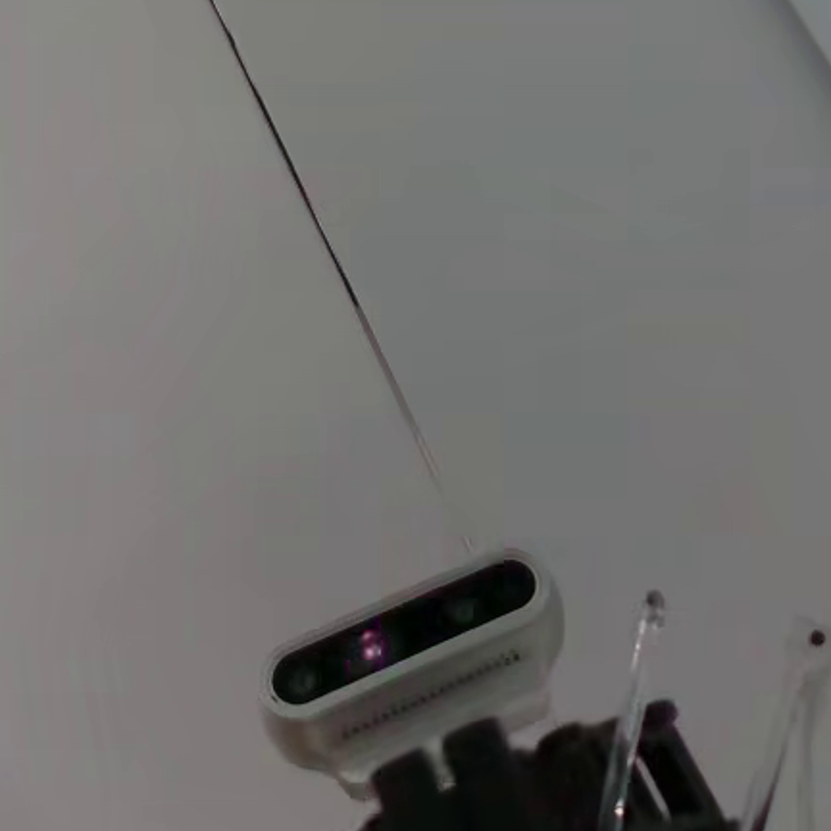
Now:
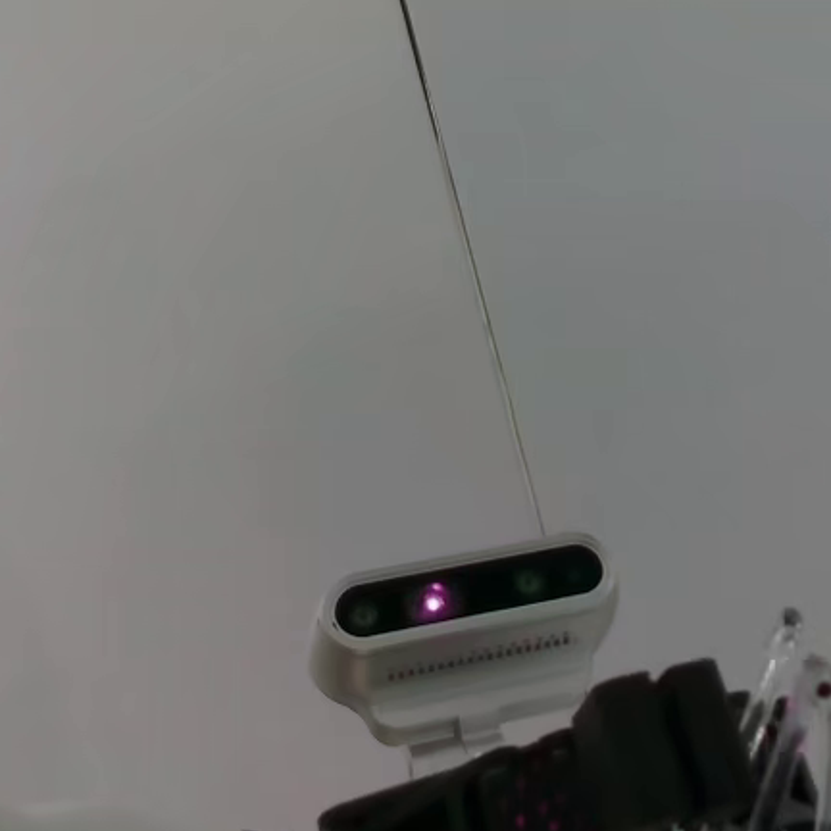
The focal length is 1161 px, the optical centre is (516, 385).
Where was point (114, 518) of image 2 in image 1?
[82, 653]
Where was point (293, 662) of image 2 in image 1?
[284, 761]
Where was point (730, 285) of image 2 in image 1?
[638, 312]
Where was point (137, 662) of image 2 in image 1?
[129, 792]
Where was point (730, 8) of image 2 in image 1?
[587, 54]
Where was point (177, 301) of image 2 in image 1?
[108, 428]
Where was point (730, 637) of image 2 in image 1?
[704, 649]
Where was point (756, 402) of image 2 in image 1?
[685, 418]
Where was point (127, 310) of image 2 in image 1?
[60, 447]
